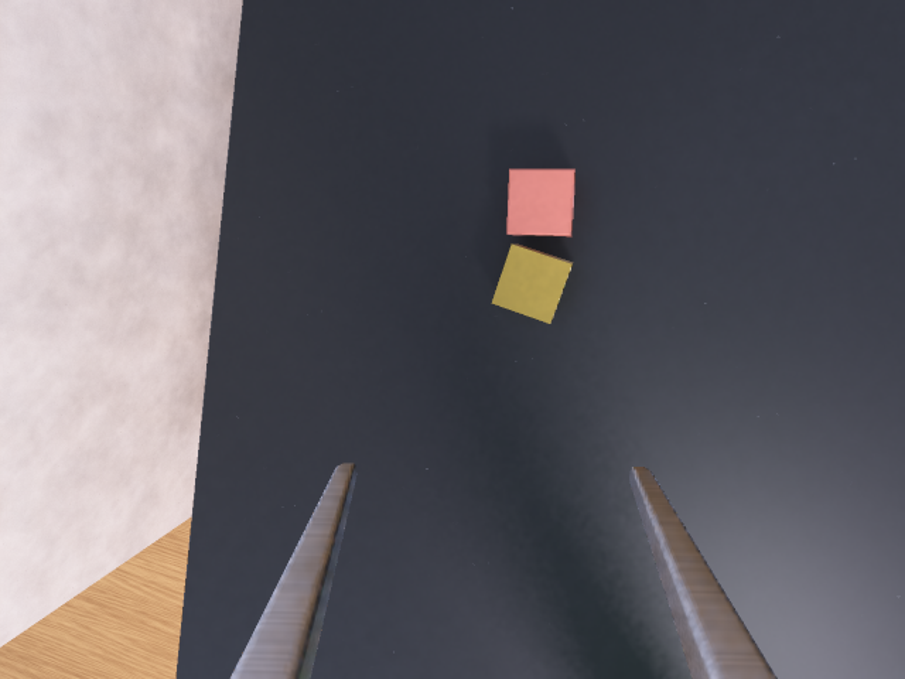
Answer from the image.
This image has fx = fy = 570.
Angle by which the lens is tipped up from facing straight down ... 16°
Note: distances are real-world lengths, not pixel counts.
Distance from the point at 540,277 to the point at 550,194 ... 5.1 centimetres
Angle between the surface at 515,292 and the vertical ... 90°
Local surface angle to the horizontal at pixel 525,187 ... 0°
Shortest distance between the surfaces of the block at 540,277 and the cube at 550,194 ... 0.6 centimetres
